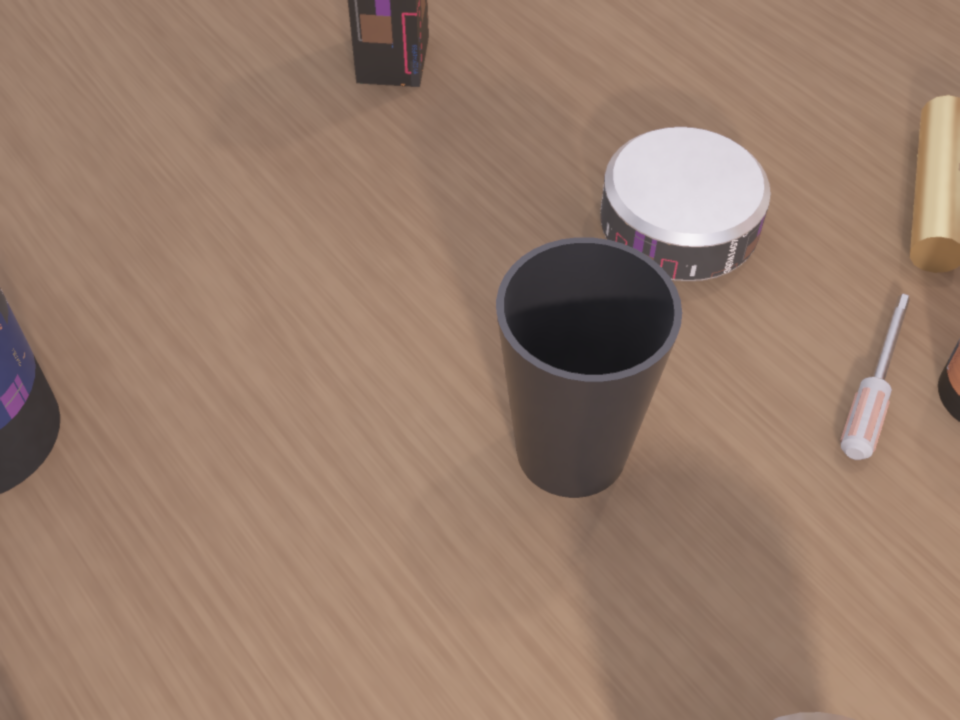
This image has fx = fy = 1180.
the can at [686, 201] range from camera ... 60 centimeters.
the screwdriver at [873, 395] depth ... 55 centimeters.
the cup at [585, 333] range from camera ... 52 centimeters.
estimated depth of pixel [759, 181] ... 60 centimeters.
